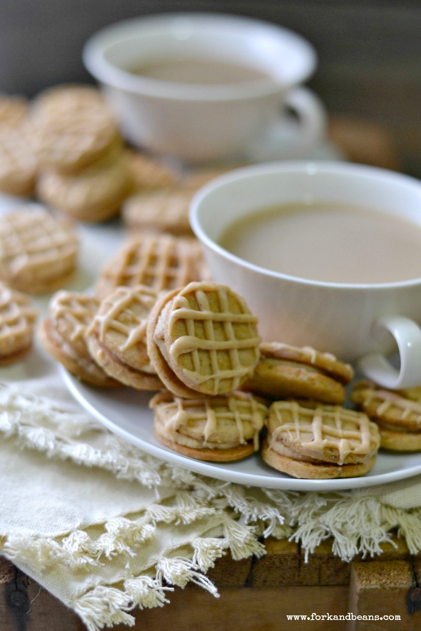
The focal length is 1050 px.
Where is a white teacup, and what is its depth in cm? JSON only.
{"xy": [207, 102], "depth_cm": 47.0}
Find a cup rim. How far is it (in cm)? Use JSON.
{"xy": [186, 89], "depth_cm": 47.9}
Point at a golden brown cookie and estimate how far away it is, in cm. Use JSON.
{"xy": [320, 441], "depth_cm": 33.1}
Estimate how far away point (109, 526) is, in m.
0.34
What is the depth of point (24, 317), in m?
0.39
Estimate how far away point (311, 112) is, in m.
0.50
